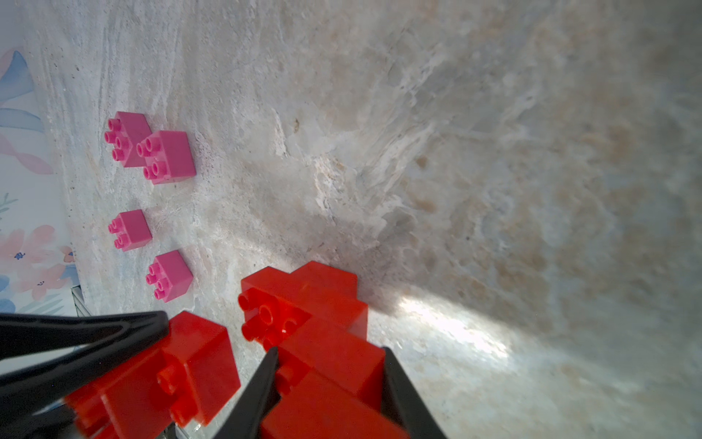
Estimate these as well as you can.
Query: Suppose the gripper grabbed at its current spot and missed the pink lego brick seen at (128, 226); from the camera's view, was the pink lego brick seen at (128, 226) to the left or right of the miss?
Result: Left.
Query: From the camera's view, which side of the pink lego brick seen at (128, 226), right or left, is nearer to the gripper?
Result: Right.
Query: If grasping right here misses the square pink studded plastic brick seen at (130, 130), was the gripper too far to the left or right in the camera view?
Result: Right.
